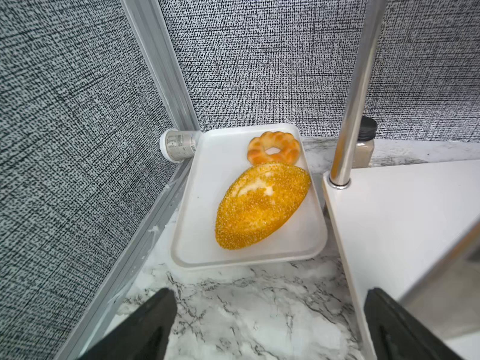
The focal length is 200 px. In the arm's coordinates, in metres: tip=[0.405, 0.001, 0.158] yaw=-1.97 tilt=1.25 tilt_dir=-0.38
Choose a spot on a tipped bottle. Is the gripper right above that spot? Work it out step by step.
Tipped bottle: pixel (177, 145)
Going straight down, the gripper lands at: (275, 349)
Error right in the picture: about -0.191 m
Error up in the picture: about 0.312 m
Picture right, in the arm's axes = (cos(yaw), sin(yaw)) = (cos(-1.97), sin(-1.97)) = (-0.389, -0.921)
Picture up, in the arm's axes = (-sin(yaw), cos(yaw)) = (0.921, -0.389)
Move = error right * picture right + error up * picture up = -0.191 * (-0.389, -0.921) + 0.312 * (0.921, -0.389) = (0.362, 0.055) m
Target = tip + move = (0.405, 0.001) + (0.362, 0.055) = (0.767, 0.056) m
Distance to move = sqrt(0.362^2 + 0.055^2) = 0.366 m
Lined up (within 0.02 m)? 0.366 >= 0.02, so no
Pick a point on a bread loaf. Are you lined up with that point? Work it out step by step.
Bread loaf: pixel (261, 205)
Going straight down, the gripper lands at: (275, 349)
Error right in the picture: about -0.012 m
Error up in the picture: about 0.135 m
Picture right, in the arm's axes = (cos(yaw), sin(yaw)) = (cos(-1.97), sin(-1.97)) = (-0.389, -0.921)
Picture up, in the arm's axes = (-sin(yaw), cos(yaw)) = (0.921, -0.389)
Move = error right * picture right + error up * picture up = -0.012 * (-0.389, -0.921) + 0.135 * (0.921, -0.389) = (0.129, -0.041) m
Target = tip + move = (0.405, 0.001) + (0.129, -0.041) = (0.534, -0.040) m
Distance to move = sqrt(0.129^2 + (-0.041)^2) = 0.135 m
Lined up (within 0.02 m)? 0.135 >= 0.02, so no
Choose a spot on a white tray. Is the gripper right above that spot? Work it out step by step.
White tray: pixel (190, 202)
Going straight down, the gripper lands at: (275, 349)
Error right in the picture: about -0.134 m
Error up in the picture: about 0.182 m
Picture right, in the arm's axes = (cos(yaw), sin(yaw)) = (cos(-1.97), sin(-1.97)) = (-0.389, -0.921)
Picture up, in the arm's axes = (-sin(yaw), cos(yaw)) = (0.921, -0.389)
Move = error right * picture right + error up * picture up = -0.134 * (-0.389, -0.921) + 0.182 * (0.921, -0.389) = (0.220, 0.053) m
Target = tip + move = (0.405, 0.001) + (0.220, 0.053) = (0.625, 0.054) m
Distance to move = sqrt(0.220^2 + 0.053^2) = 0.226 m
Lined up (within 0.02 m)? 0.226 >= 0.02, so no
